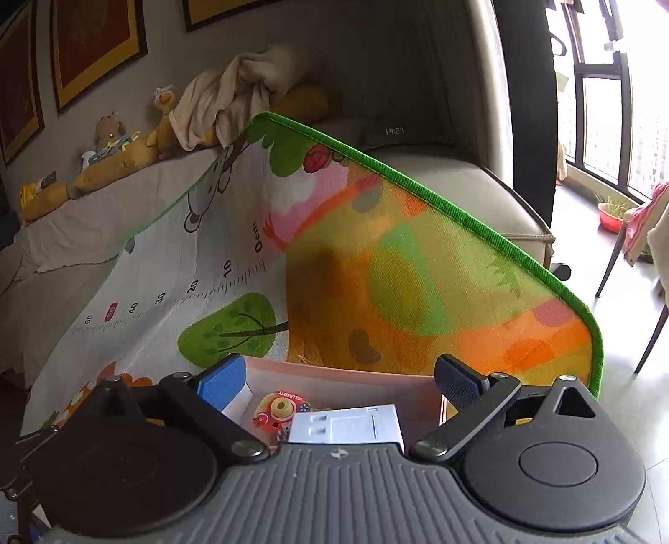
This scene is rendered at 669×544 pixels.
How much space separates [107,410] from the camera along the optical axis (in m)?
0.063

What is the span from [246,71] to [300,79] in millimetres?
152

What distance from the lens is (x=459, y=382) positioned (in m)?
0.104

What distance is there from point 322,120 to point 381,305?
0.709 m

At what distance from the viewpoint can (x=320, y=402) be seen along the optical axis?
0.259 m

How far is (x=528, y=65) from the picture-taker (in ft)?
1.820

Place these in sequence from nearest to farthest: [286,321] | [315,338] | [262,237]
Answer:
[315,338], [286,321], [262,237]

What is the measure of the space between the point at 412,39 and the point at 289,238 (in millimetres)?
802

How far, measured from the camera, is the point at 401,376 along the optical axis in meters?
0.216

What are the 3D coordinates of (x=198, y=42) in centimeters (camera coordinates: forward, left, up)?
(81.5, 52.0, 89.1)

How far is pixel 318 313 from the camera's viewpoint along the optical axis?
333 millimetres

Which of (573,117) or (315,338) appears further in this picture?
(573,117)

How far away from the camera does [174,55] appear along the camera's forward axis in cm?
83.9

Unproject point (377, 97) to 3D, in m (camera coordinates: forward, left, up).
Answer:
(0.819, -0.117, 0.555)

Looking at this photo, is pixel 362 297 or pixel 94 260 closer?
pixel 362 297

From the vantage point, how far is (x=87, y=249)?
41.25 inches

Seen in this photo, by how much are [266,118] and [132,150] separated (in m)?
0.790
